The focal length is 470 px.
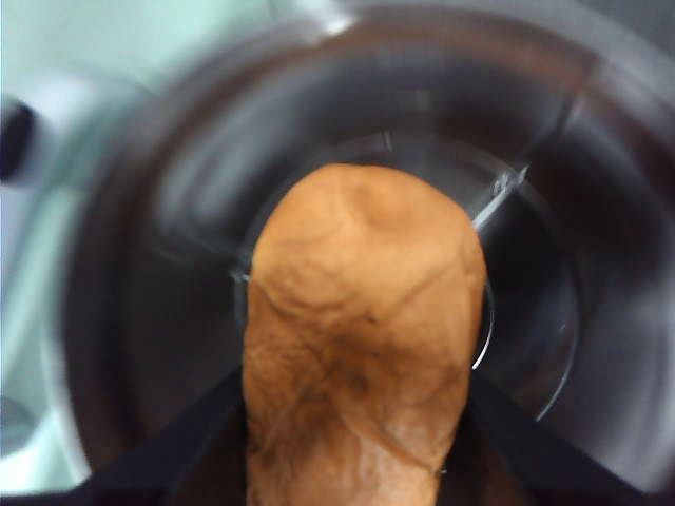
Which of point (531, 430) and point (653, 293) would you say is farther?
point (653, 293)

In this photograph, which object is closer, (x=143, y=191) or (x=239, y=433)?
(x=239, y=433)

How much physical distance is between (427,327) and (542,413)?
118 millimetres

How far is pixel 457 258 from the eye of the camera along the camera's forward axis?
10.1cm

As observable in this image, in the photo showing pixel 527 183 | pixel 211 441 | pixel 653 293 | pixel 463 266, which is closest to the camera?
pixel 211 441

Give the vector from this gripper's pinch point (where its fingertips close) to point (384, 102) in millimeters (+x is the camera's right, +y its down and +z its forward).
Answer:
(13, -85, 52)

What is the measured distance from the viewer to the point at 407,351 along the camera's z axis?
0.093 m

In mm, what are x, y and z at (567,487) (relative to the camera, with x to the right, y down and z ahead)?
(31, 33, 67)

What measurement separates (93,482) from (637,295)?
6.08 inches

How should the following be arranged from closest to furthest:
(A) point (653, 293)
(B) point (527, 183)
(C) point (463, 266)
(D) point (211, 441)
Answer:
(D) point (211, 441) → (C) point (463, 266) → (A) point (653, 293) → (B) point (527, 183)

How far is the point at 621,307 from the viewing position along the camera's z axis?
6.35 inches

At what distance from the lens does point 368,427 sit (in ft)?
0.294

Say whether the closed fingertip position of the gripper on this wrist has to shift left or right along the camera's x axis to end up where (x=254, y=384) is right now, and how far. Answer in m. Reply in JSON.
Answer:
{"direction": "left", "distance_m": 0.018}

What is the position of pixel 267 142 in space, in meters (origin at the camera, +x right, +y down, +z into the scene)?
(-0.031, -0.043, 0.187)

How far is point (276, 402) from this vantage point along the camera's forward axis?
0.292 feet

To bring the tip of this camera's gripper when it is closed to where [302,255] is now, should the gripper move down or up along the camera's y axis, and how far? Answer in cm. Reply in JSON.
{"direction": "up", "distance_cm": 2.9}

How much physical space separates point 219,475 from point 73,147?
0.107 meters

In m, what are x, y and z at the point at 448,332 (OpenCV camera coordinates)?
(0.020, 0.016, 0.095)

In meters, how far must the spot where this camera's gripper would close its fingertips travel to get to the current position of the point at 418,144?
0.096

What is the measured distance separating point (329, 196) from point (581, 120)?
0.099m

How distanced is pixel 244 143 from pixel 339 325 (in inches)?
4.53

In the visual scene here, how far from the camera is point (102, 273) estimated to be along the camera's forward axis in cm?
14.8

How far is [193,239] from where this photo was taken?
0.578 ft

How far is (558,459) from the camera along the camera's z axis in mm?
73

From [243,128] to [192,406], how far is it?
11.9cm

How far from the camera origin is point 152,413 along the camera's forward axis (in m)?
0.143

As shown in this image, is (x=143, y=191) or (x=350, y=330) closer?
(x=350, y=330)
